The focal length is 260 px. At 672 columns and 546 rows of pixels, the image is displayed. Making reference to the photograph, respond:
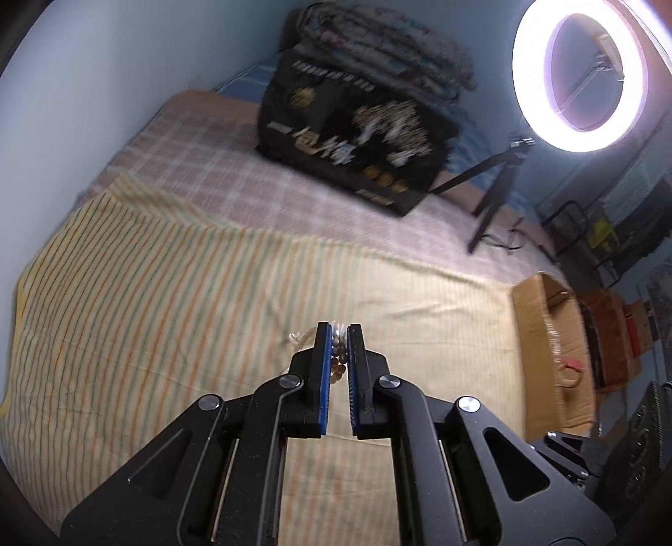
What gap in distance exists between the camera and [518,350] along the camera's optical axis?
28.5cm

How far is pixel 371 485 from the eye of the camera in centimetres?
15.5

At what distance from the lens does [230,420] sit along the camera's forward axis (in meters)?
0.063

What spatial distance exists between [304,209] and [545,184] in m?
2.191

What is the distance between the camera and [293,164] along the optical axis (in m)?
0.310

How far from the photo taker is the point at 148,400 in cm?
13.3

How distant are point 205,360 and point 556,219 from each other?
2.630 m

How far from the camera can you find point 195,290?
19.0 centimetres

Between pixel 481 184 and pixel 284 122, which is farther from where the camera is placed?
pixel 481 184

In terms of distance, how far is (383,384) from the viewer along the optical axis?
0.076 meters

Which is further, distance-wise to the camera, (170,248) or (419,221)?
(419,221)

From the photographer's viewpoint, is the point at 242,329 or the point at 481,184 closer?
the point at 242,329

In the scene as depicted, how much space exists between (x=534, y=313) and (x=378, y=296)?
0.774 feet

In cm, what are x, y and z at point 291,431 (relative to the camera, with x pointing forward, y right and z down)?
(6.4, -1.4, 5.0)

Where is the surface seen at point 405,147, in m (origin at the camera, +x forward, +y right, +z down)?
(0.274, 0.081, -0.138)

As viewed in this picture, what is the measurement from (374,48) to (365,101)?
756 millimetres

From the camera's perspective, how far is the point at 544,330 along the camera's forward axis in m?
0.249

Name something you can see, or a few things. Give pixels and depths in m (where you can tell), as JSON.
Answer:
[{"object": "lit ring light", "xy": [584, 76]}, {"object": "pearl necklace", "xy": [338, 353]}, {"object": "checked blanket", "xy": [202, 168], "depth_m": 0.263}, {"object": "black printed bag", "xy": [357, 151], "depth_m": 0.284}]
